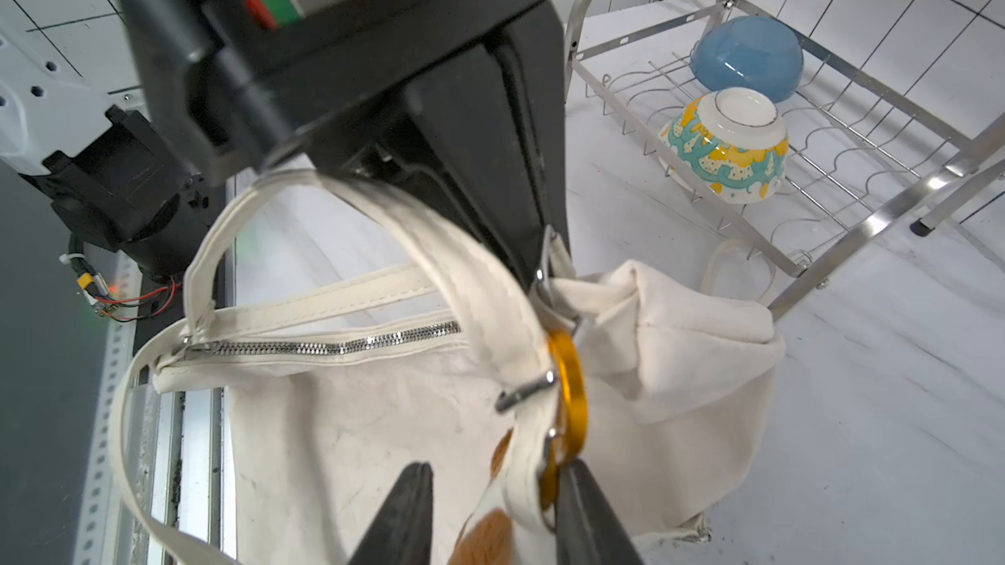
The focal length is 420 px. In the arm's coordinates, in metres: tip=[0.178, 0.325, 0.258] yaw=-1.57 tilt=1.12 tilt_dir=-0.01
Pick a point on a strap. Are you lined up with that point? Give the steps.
Strap: pixel (481, 283)
Spot straight below the gripper: (496, 481)
Gap right in the picture ~ -0.004 m
Gap up in the picture ~ 0.032 m
Picture right, in the arm's axes = (cos(yaw), sin(yaw)) = (cos(-1.57), sin(-1.57)) = (0.001, -1.000)
Picture up, in the arm's axes = (-sin(yaw), cos(yaw)) = (1.000, 0.001)
Move = gap right * picture right + gap up * picture up = -0.004 * (0.001, -1.000) + 0.032 * (1.000, 0.001) = (0.032, 0.004) m
New position = tip + move = (0.178, 0.325) + (0.032, 0.004) = (0.210, 0.329) m
Distance to move = sqrt(0.032**2 + 0.004**2) = 0.032 m
Lined up (within 0.02 m)? 0.032 >= 0.02, so no
